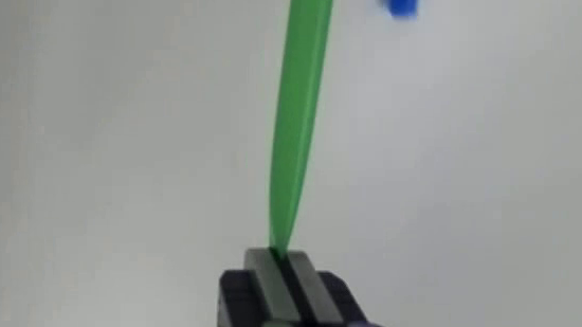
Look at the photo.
more distant of the surface at 112,105 / the surface at 335,165: The surface at 335,165.
more distant of the surface at 541,231 / the surface at 201,222: The surface at 541,231.
more distant of the surface at 22,85 / the surface at 40,261: The surface at 40,261.
